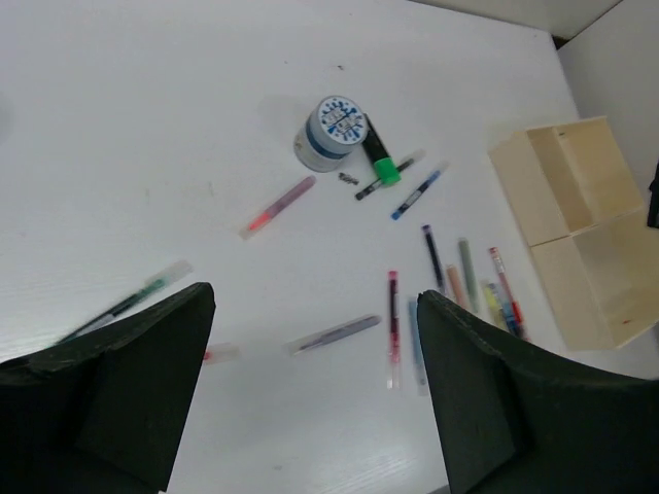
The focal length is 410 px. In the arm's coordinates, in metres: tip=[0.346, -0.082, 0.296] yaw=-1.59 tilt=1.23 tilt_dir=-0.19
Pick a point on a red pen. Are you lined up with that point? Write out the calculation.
Red pen: at (394, 337)
Going straight down, the gripper lands at: (195, 345)
Gap right in the image ≈ 0.227 m
Gap up in the image ≈ 0.019 m
Image right, in the arm's axes = (cos(yaw), sin(yaw)) = (cos(-1.59), sin(-1.59)) = (-0.019, -1.000)
Image up, in the arm's axes = (-sin(yaw), cos(yaw)) = (1.000, -0.019)
Move = gap right × image right + gap up × image up = 0.227 × (-0.019, -1.000) + 0.019 × (1.000, -0.019) = (0.015, -0.227) m
New position = tip + move = (0.346, -0.082) + (0.015, -0.227) = (0.361, -0.309) m
Length of the move = √(0.015² + (-0.227)²) = 0.227 m
Lined up (within 0.02 m)? 0.227 ≥ 0.02, so no
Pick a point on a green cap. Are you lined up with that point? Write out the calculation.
Green cap: at (385, 169)
Going straight down, the gripper lands at: (195, 345)
Gap right in the image ≈ 0.208 m
Gap up in the image ≈ 0.229 m
Image right, in the arm's axes = (cos(yaw), sin(yaw)) = (cos(-1.59), sin(-1.59)) = (-0.019, -1.000)
Image up, in the arm's axes = (-sin(yaw), cos(yaw)) = (1.000, -0.019)
Move = gap right × image right + gap up × image up = 0.208 × (-0.019, -1.000) + 0.229 × (1.000, -0.019) = (0.225, -0.212) m
New position = tip + move = (0.346, -0.082) + (0.225, -0.212) = (0.571, -0.294) m
Length of the move = √(0.225² + (-0.212)²) = 0.309 m
Lined up (within 0.02 m)? 0.309 ≥ 0.02, so no
